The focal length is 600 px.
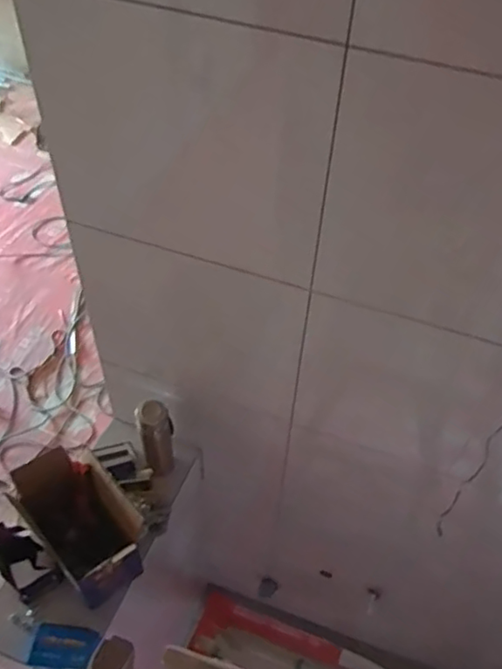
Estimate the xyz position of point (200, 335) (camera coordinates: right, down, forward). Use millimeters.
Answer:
(-135, 5, 1603)

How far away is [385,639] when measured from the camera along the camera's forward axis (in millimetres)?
1884

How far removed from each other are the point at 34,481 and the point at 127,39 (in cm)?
84.8

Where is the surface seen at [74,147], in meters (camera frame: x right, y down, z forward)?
(-0.320, -0.339, 1.122)

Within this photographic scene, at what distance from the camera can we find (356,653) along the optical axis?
74.66 inches

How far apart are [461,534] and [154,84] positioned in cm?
154.7

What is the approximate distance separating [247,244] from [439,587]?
1245 millimetres

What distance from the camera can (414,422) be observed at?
1.879 m

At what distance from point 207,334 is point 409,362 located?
660 mm

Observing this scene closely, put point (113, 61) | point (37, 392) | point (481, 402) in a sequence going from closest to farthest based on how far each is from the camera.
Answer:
point (113, 61), point (481, 402), point (37, 392)

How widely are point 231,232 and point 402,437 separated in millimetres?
874

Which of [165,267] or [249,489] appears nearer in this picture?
[165,267]

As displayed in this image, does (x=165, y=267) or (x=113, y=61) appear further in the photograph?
(x=165, y=267)

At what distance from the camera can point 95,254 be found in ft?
4.239

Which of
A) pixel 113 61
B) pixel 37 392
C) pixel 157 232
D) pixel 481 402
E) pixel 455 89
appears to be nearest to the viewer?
pixel 113 61

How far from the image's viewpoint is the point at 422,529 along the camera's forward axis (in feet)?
6.132

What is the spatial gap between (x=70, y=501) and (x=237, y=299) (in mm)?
654

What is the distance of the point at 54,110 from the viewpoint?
1.048m

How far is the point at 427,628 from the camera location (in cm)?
184.8

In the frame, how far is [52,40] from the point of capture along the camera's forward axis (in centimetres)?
96.5

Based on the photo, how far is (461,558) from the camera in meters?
1.835

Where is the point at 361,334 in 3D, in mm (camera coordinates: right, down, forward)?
(345, 0, 1849)

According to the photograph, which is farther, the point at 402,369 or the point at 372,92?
the point at 402,369
